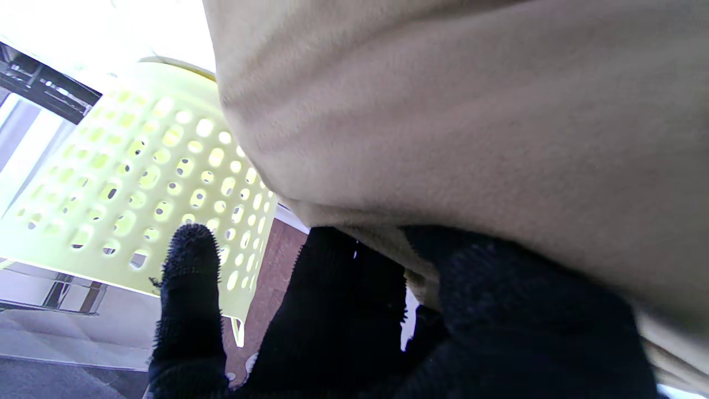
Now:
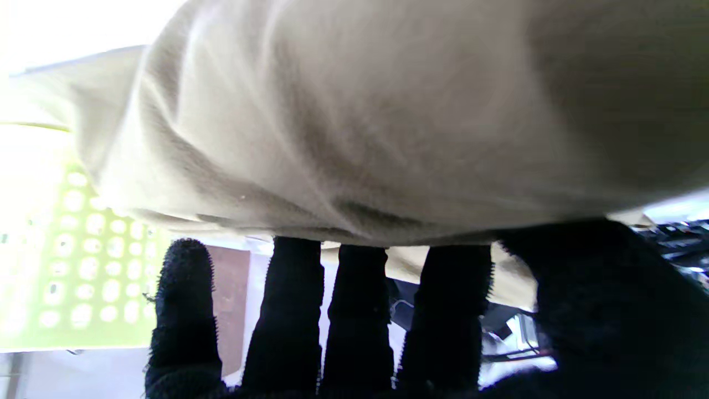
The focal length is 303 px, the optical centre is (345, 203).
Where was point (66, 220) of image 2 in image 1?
[196, 147]
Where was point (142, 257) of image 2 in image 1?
[246, 204]
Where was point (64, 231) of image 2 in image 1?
[191, 157]
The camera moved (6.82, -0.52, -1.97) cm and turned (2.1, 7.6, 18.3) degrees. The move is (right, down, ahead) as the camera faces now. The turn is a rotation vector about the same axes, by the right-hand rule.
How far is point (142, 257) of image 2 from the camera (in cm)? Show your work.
Same point in image 1: (246, 204)
Lens distortion: small
Corrected for the turn = (246, 204) rotated by (-2.1, -7.6, -18.3) degrees = (207, 255)
Disparity in x = 207 - 142 = 65 px
Pixels from centre = 207 - 345 = -138 px
Depth = (focal length · move right - pixels from centre · move ahead) / disparity = (303 · 6.82 - (-138) · (-1.97)) / 65 = (2066.46 - 271.86) / 65 = 1794.6 / 65 = 27.6 cm
